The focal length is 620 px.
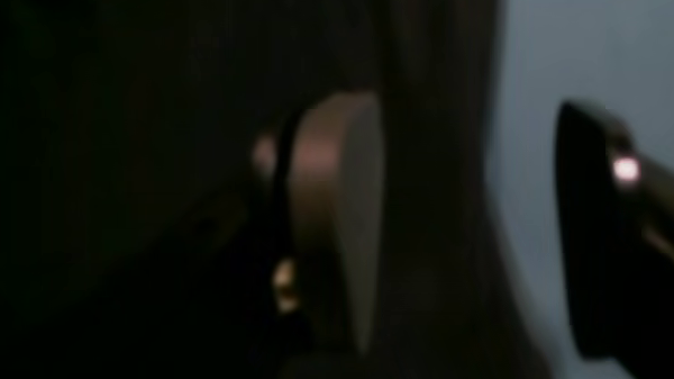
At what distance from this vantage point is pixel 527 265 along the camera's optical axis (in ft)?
0.722

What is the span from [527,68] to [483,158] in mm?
40

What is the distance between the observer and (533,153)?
22.7 cm

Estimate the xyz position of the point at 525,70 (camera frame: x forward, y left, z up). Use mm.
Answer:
(234, -75, 47)

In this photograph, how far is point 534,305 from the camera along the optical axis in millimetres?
210

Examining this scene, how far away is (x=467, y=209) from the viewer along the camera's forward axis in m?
0.238

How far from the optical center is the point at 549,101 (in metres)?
0.226

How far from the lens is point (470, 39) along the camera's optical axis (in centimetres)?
25.0

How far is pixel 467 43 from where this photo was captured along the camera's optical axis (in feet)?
0.820

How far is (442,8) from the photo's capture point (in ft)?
0.849

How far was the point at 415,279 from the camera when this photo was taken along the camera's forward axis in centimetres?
23.5

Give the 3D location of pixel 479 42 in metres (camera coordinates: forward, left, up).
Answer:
(0.247, -0.059, 0.061)

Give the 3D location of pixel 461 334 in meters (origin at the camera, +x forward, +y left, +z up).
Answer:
(0.215, -0.044, -0.051)
